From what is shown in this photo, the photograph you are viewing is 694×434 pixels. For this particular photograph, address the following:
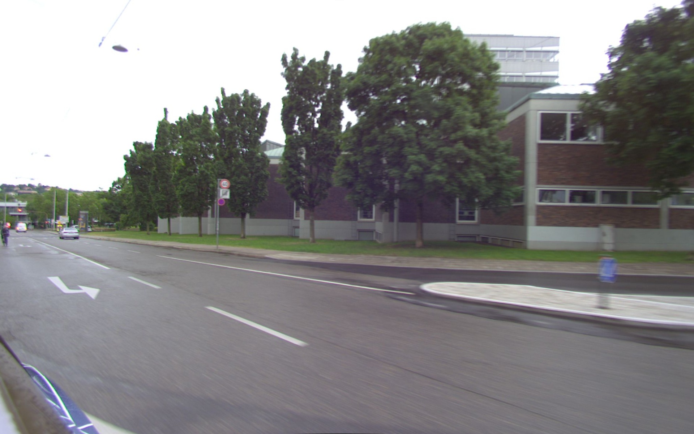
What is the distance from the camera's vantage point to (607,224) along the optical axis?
750 inches

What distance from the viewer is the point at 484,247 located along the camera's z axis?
20.3 m

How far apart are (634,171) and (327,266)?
1745cm

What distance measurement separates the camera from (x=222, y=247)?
26337 mm

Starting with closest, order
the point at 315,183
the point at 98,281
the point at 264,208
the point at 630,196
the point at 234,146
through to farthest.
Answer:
the point at 98,281
the point at 630,196
the point at 315,183
the point at 234,146
the point at 264,208

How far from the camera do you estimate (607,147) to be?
56.7 feet

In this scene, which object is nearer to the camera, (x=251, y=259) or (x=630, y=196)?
(x=251, y=259)

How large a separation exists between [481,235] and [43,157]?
127 ft

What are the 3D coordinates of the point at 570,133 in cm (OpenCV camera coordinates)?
(1228, -427, 1939)

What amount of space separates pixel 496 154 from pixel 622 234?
836 cm

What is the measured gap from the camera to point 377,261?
1616 centimetres

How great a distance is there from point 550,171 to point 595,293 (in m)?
13.0

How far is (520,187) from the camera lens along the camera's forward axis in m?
17.5

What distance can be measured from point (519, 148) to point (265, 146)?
115 feet

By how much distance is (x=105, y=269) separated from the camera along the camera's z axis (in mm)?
12820

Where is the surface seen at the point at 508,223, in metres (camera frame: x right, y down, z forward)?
(10.13, 0.45, 21.93)

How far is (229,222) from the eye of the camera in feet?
158

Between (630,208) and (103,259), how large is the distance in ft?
89.2

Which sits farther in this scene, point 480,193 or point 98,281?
point 480,193

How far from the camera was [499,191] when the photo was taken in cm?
1826

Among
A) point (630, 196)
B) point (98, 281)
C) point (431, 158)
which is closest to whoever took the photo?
point (98, 281)

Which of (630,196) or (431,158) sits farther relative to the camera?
(630,196)

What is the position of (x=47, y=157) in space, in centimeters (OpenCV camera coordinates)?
(-2711, -522, 3319)
